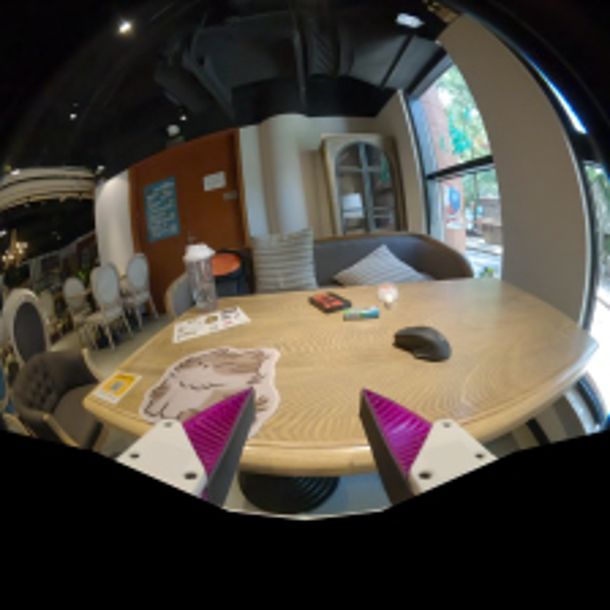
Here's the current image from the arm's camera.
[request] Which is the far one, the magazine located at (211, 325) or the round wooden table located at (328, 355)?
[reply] the magazine
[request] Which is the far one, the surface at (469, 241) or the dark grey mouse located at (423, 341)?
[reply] the surface at (469, 241)
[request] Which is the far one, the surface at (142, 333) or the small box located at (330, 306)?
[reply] the surface at (142, 333)
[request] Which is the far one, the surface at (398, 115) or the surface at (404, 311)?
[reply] the surface at (398, 115)
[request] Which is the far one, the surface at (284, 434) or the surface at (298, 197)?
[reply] the surface at (298, 197)
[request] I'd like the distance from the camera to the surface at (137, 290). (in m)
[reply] 2.674 meters
